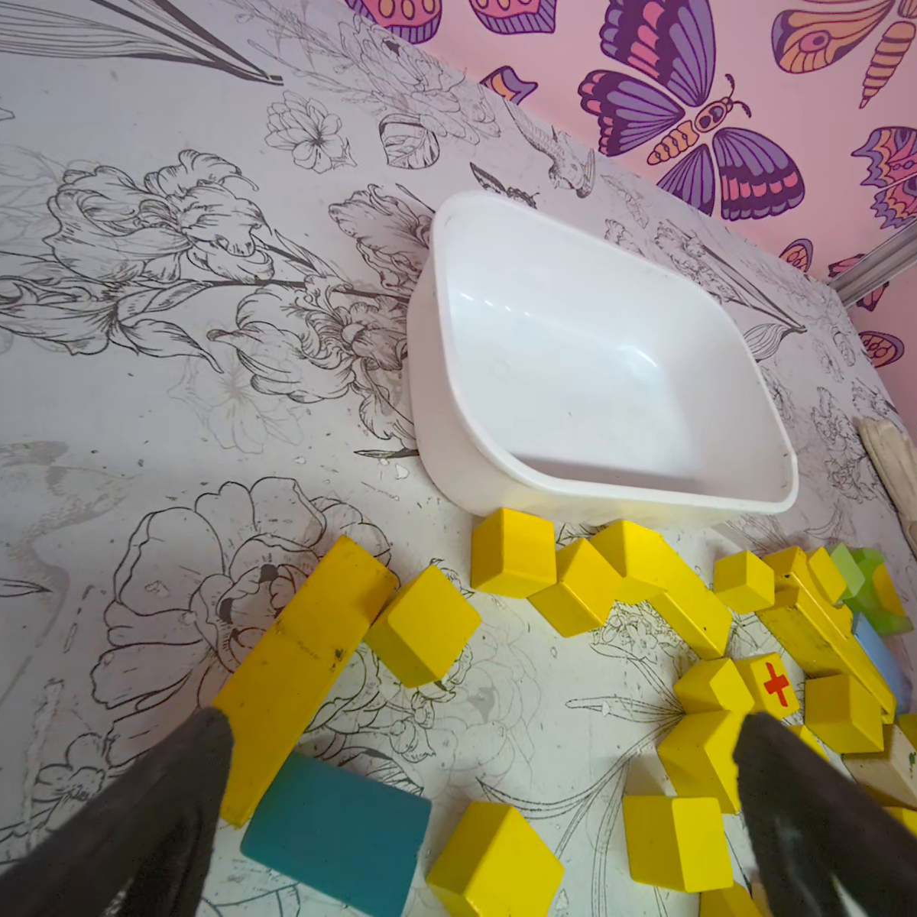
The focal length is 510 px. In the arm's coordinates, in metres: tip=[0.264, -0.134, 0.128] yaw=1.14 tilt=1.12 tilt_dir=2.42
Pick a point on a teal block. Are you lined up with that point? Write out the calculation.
Teal block: at (334, 834)
Going straight down, the gripper lands at: (328, 770)
Error right in the picture ≈ 0.002 m
Error up in the picture ≈ -0.016 m
Picture right, in the arm's axes = (cos(yaw), sin(yaw)) = (cos(1.14), sin(1.14)) = (0.418, 0.909)
Picture up, in the arm's axes = (-sin(yaw), cos(yaw)) = (-0.909, 0.418)
Move = error right · picture right + error up · picture up = 0.002 · (0.418, 0.909) + (-0.016) · (-0.909, 0.418) = (0.015, -0.005) m
Target = tip + move = (0.264, -0.134) + (0.015, -0.005) = (0.279, -0.139) m
Length of the move = √(0.015² + (-0.005)²) = 0.016 m
Lined up (within 0.02 m)? 0.016 < 0.02, so yes
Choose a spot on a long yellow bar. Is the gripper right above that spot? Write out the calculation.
Long yellow bar: at (302, 659)
Going straight down, the gripper lands at: (328, 770)
Error right in the picture ≈ -0.015 m
Error up in the picture ≈ 0.032 m
Picture right, in the arm's axes = (cos(yaw), sin(yaw)) = (cos(1.14), sin(1.14)) = (0.418, 0.909)
Picture up, in the arm's axes = (-sin(yaw), cos(yaw)) = (-0.909, 0.418)
Move = error right · picture right + error up · picture up = -0.015 · (0.418, 0.909) + 0.032 · (-0.909, 0.418) = (-0.035, 0.000) m
Target = tip + move = (0.264, -0.134) + (-0.035, 0.000) = (0.229, -0.134) m
Length of the move = √((-0.035)² + 0.000²) = 0.035 m
Lined up (within 0.02 m)? 0.035 ≥ 0.02, so no
